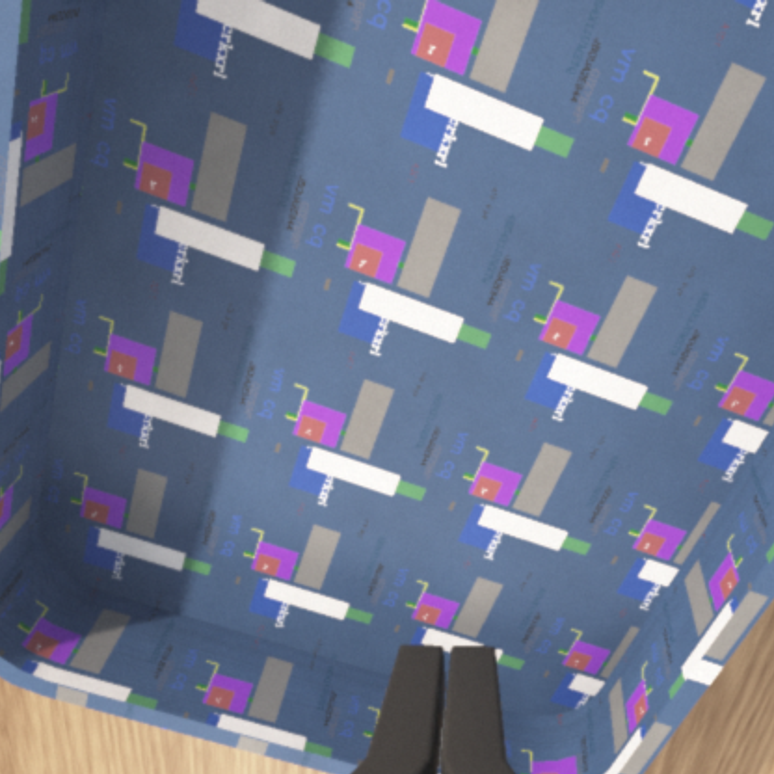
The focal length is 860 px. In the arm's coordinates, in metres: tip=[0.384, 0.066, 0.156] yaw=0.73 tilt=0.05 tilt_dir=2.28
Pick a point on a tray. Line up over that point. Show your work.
Tray: at (460, 339)
Spot straight below the gripper: (485, 305)
Offset right in the image ≈ -0.007 m
Offset up in the image ≈ -0.010 m
Image right, in the arm's axes = (cos(yaw), sin(yaw)) = (cos(0.73), sin(0.73)) = (0.745, 0.667)
Image up, in the arm's axes = (-sin(yaw), cos(yaw)) = (-0.667, 0.745)
Move = offset right * image right + offset up * image up = -0.007 * (0.745, 0.667) + (-0.010) * (-0.667, 0.745) = (0.001, -0.012) m
Goal = tip + move = (0.384, 0.066) + (0.001, -0.012) = (0.385, 0.054) m
Distance to move = sqrt(0.001^2 + (-0.012)^2) = 0.012 m
Lined up before moving (within 0.02 m)? 0.012 < 0.02, so yes
